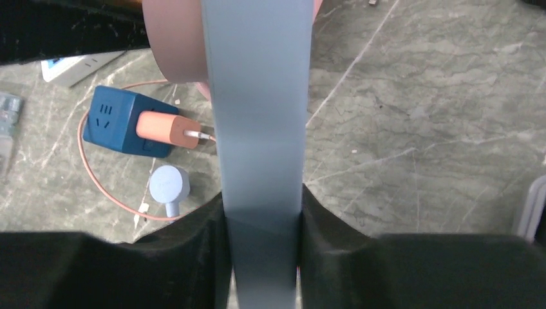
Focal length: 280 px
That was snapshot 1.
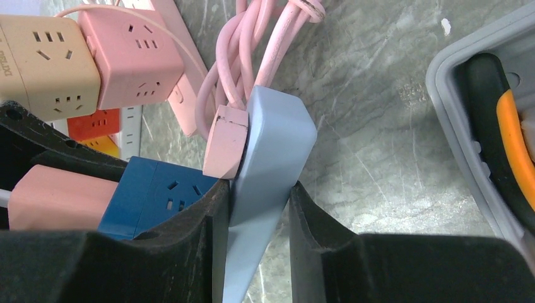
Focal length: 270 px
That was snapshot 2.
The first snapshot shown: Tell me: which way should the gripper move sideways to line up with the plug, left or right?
left
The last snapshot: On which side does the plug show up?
left
